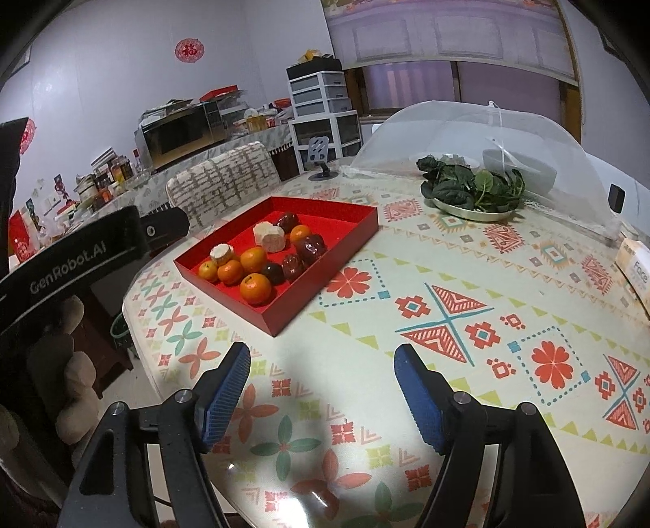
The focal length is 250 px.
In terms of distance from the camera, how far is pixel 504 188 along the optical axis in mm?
304

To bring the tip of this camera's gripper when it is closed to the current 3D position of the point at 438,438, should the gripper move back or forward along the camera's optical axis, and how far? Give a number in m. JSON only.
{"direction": "back", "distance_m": 0.067}

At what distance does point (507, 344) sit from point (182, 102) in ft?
5.61

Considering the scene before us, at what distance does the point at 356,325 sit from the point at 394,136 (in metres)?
0.53

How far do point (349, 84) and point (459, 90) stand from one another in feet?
2.45

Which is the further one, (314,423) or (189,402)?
(314,423)

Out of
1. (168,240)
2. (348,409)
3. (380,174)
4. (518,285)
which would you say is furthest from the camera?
(380,174)

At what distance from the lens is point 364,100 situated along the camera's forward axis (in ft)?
4.78

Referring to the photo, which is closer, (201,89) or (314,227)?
(314,227)

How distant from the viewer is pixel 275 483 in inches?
5.24

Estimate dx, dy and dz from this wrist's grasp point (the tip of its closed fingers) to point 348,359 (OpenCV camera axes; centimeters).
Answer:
(2.3, 3.3, 8.1)

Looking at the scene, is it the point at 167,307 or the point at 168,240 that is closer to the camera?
the point at 168,240

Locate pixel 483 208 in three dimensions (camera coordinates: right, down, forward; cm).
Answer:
(27.2, -12.1, 34.2)

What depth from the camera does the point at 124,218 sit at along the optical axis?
0.07 metres

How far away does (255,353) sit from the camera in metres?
0.23

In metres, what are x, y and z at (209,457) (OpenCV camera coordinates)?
(-0.092, 0.146, 0.151)

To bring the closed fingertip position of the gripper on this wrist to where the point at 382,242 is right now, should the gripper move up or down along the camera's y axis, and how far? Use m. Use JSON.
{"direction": "up", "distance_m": 0.090}

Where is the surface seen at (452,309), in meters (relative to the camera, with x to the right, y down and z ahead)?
(0.133, 0.030, 0.228)

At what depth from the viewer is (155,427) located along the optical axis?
6.2cm

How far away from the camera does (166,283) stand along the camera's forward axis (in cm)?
36.9

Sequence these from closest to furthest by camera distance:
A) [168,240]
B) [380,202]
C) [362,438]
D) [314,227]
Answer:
[168,240] → [362,438] → [314,227] → [380,202]

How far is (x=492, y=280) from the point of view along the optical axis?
0.24 m

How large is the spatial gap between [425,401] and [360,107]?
74.85 inches

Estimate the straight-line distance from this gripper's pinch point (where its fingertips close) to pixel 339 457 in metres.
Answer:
0.09

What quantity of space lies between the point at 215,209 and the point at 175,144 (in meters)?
0.78

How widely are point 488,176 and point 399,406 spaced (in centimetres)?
38.7

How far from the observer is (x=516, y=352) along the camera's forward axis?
6.71 inches
